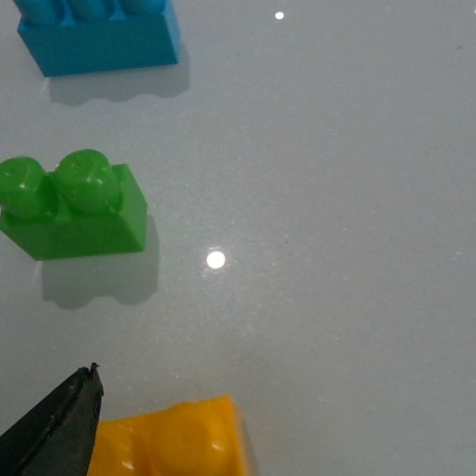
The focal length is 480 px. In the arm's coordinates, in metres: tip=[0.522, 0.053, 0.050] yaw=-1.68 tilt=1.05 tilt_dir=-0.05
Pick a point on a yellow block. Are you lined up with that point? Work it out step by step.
Yellow block: at (168, 453)
Spot straight below the gripper: (278, 450)
Gap right in the image ≈ -0.037 m
Gap up in the image ≈ -0.009 m
Image right, in the arm's axes = (cos(yaw), sin(yaw)) = (cos(-1.68), sin(-1.68)) = (-0.109, -0.994)
Image up, in the arm's axes = (-sin(yaw), cos(yaw)) = (0.994, -0.109)
Move = gap right × image right + gap up × image up = -0.037 × (-0.109, -0.994) + (-0.009) × (0.994, -0.109) = (-0.005, 0.038) m
New position = tip + move = (0.522, 0.053) + (-0.005, 0.038) = (0.517, 0.091) m
Length of the move = √((-0.005)² + 0.038²) = 0.038 m
Lined up (within 0.02 m)? 0.038 ≥ 0.02, so no
